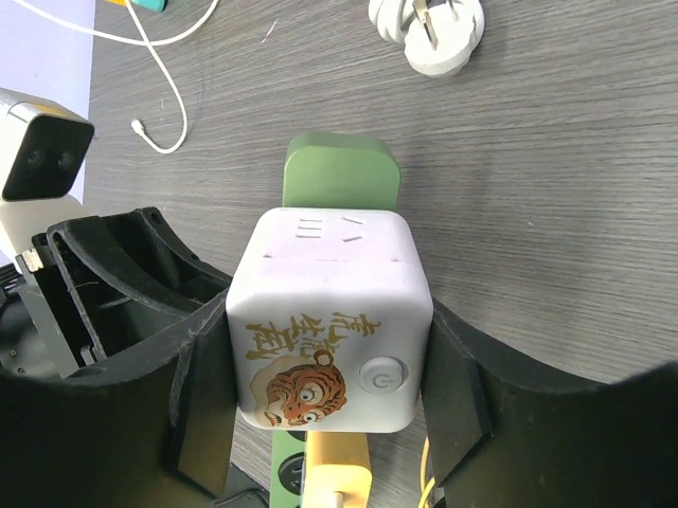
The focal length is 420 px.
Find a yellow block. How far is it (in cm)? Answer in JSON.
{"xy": [337, 455], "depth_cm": 16.8}
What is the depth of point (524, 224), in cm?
20.7
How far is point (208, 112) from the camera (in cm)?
39.9
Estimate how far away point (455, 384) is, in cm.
9.8
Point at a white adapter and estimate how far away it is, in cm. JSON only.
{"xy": [331, 302], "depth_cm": 10.6}
